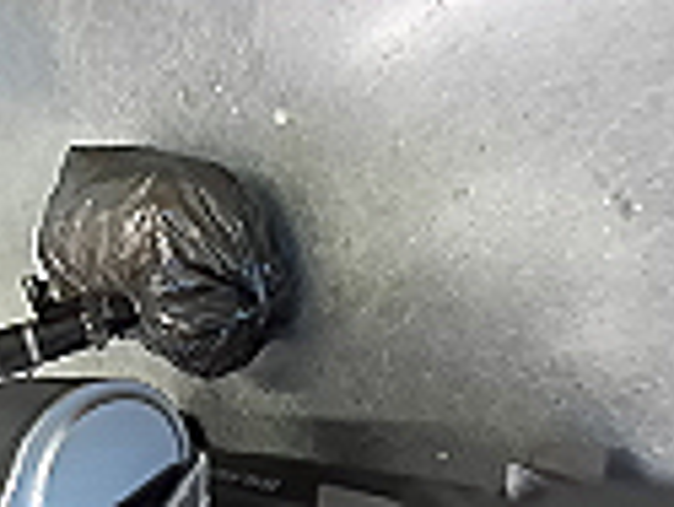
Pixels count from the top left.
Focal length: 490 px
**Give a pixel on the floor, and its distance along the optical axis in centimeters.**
(471, 218), 47 cm

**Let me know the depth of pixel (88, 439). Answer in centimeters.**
28 cm

